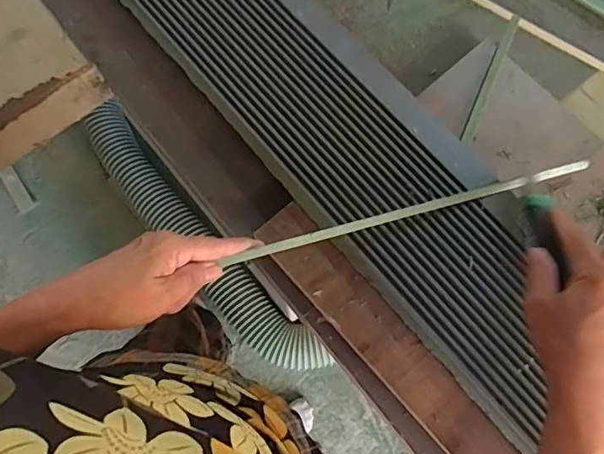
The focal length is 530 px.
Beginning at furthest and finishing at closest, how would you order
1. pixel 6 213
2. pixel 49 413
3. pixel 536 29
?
pixel 6 213 → pixel 536 29 → pixel 49 413

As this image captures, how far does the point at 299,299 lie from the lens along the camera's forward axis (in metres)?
0.491

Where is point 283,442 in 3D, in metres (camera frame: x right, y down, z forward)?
(-0.014, 0.163, 0.402)

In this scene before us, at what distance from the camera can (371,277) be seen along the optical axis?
1.554 feet

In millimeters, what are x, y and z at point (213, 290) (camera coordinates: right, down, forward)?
(-212, 153, 1273)

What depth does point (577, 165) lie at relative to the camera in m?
0.482

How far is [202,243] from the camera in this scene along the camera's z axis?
1.297 ft

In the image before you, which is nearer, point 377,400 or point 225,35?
point 377,400

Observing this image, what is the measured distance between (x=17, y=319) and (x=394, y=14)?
0.463 m

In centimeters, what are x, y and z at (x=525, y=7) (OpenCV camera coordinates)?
(23.9, -23.4, 56.2)

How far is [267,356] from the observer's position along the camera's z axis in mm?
1212

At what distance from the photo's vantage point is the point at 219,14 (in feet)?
1.779

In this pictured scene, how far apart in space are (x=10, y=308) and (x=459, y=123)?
16.16 inches

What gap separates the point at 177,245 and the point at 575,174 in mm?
372

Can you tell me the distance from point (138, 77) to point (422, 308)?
0.370m

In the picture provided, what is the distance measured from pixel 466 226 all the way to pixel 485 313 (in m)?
0.077

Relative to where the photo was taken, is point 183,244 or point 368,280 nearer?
point 183,244

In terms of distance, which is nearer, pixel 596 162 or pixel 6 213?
pixel 596 162

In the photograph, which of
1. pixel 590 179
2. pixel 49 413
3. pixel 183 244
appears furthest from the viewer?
pixel 590 179

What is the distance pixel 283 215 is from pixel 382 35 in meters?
0.232

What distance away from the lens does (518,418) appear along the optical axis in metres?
0.429

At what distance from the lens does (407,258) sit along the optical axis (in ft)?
1.530

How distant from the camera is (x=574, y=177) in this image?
49.6cm
